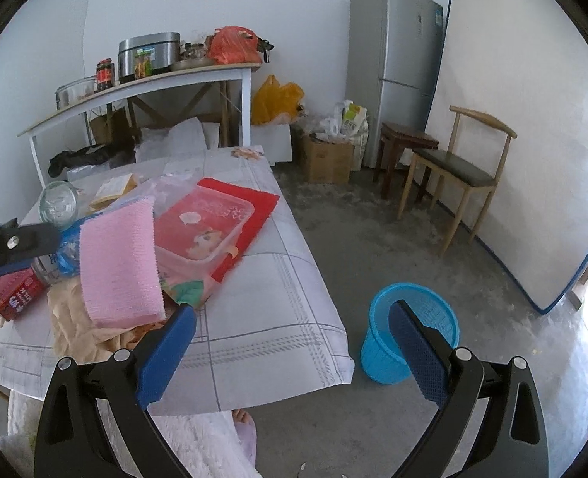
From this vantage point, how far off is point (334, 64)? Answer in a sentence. Measured from the camera, point (334, 64) is 169.5 cm away.
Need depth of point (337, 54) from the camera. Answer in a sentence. From the look of it, point (337, 54) is 163.8 cm from the camera.
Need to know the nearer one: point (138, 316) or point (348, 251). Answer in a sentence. Looking at point (138, 316) and point (348, 251), what sits nearer the lens is point (138, 316).
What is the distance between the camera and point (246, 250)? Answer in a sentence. Measured from the camera, point (246, 250) is 26.7 cm away.
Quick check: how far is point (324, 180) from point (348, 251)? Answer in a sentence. Measured point to point, point (324, 180) and point (348, 251) are 68.0 cm apart.
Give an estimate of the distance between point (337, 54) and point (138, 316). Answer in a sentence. Taking depth into account, point (337, 54) and point (138, 316) are 232.4 cm apart.
